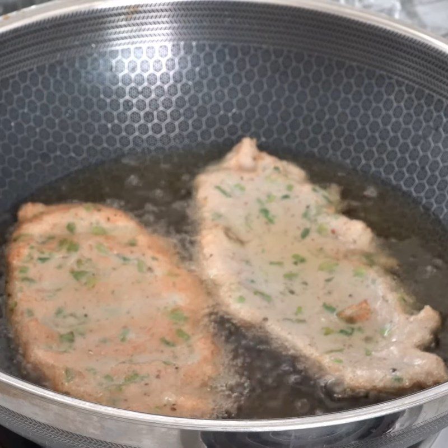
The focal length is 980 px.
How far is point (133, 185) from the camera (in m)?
0.596
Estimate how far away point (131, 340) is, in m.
0.496
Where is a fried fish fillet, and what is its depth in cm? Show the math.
Position in the image: (110, 311)
Endpoints: (19, 213), (212, 415)
Size in the image = √((212 − 19)² + (415 − 213)²) = 279 px
Physical size ≈ 14.5 cm
Depth = focal length × physical size ÷ size in the image = 980 × 14.5 ÷ 279 = 50.9 cm
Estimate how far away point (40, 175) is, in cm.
59.7
